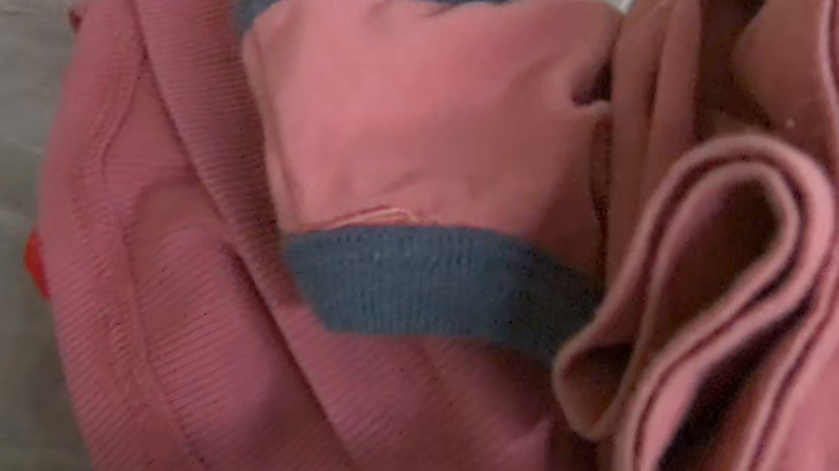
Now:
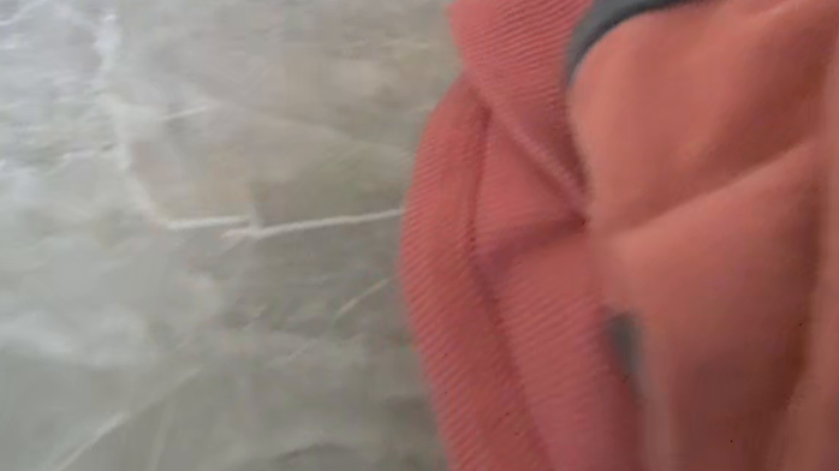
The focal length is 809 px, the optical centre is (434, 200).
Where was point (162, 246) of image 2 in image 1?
out of view
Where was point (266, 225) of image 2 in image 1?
out of view
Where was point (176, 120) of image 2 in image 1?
out of view
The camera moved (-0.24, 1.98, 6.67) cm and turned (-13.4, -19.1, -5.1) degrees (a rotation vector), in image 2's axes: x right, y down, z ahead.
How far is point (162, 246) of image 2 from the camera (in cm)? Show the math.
Match in image 1: out of view, so can't triangulate
Depth by eye ≈ 19.7 cm
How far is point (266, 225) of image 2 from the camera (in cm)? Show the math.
Match in image 1: out of view, so can't triangulate
Depth by eye ≈ 20.2 cm
